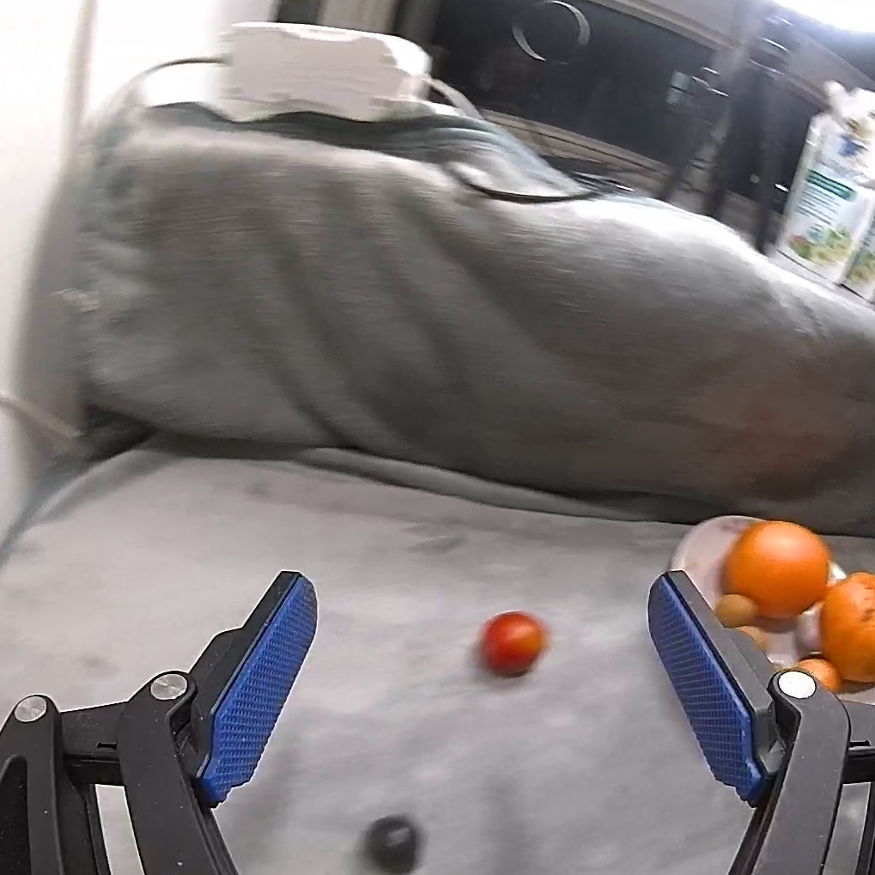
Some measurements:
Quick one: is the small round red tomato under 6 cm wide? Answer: yes
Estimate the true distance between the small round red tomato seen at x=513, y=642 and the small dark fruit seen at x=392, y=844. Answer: approx 11.4 cm
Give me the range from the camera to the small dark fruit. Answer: Looks like 15.6 cm.
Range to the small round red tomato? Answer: I'd say 24.2 cm.
